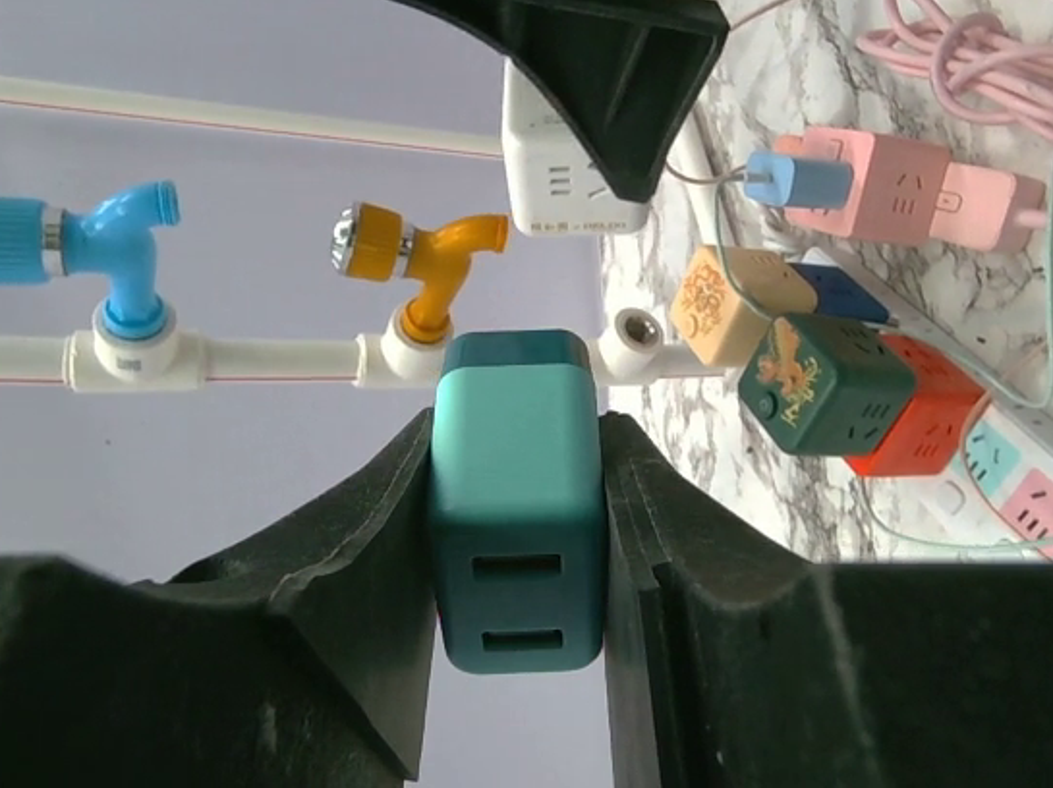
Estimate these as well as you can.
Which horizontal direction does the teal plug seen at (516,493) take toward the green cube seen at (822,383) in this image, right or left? right
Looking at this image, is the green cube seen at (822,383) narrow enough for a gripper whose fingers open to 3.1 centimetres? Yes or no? no
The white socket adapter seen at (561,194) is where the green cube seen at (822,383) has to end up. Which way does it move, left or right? left
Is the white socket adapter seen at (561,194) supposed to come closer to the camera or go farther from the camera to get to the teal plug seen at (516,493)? closer
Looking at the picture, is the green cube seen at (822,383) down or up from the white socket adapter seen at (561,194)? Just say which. down
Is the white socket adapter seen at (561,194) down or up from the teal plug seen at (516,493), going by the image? up
